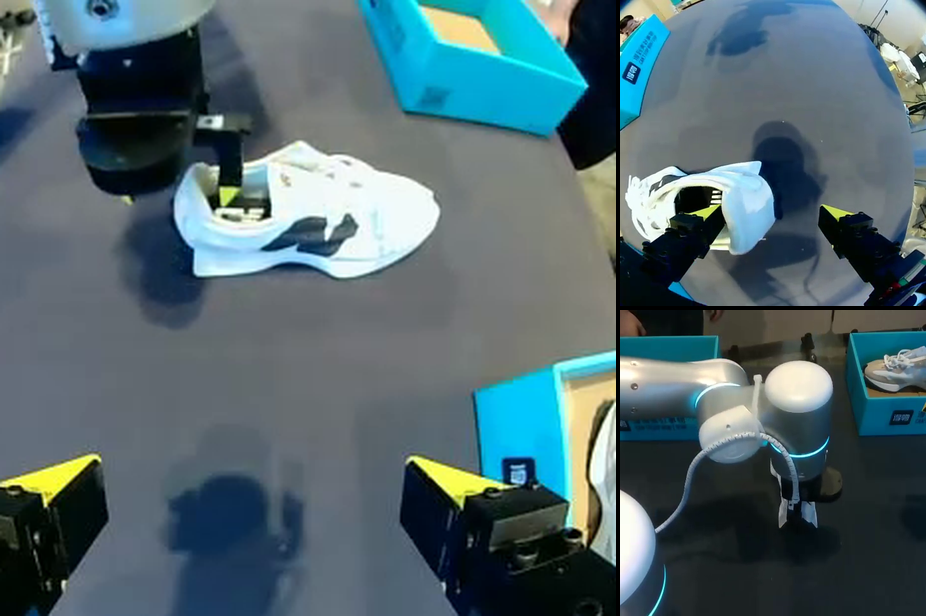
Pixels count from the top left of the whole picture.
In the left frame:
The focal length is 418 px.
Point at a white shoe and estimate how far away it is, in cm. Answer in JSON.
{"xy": [308, 213], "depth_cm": 37.0}
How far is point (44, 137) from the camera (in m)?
0.501
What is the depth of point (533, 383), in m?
0.311
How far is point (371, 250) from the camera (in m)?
0.423
